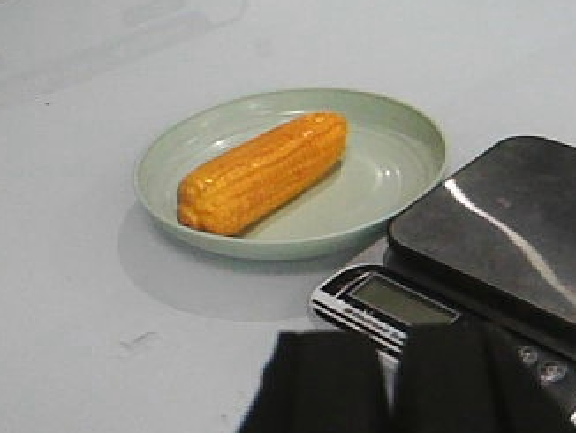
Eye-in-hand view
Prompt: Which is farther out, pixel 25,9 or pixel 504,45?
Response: pixel 25,9

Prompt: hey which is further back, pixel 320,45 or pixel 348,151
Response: pixel 320,45

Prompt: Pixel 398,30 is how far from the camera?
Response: 797 millimeters

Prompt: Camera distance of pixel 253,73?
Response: 742 millimeters

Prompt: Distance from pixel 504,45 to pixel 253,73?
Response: 222 millimeters

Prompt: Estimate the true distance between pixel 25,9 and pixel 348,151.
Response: 496 millimeters

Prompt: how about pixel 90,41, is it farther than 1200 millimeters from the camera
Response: no

